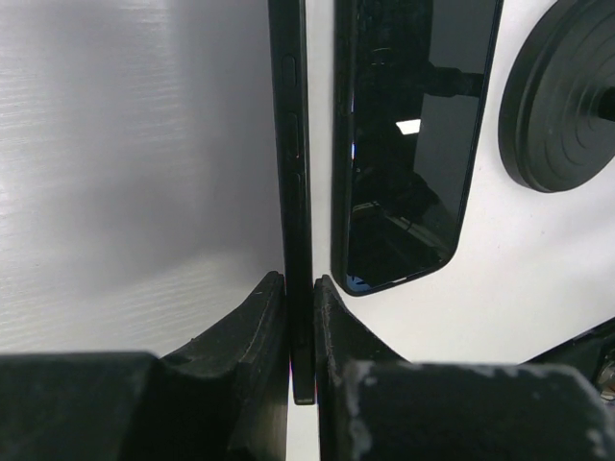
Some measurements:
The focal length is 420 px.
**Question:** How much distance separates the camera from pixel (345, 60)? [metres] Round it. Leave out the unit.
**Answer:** 0.16

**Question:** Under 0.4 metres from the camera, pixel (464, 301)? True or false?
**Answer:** true

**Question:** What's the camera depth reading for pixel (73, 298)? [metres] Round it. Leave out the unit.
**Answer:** 0.16

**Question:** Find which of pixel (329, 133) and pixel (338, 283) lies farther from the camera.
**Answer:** pixel (338, 283)

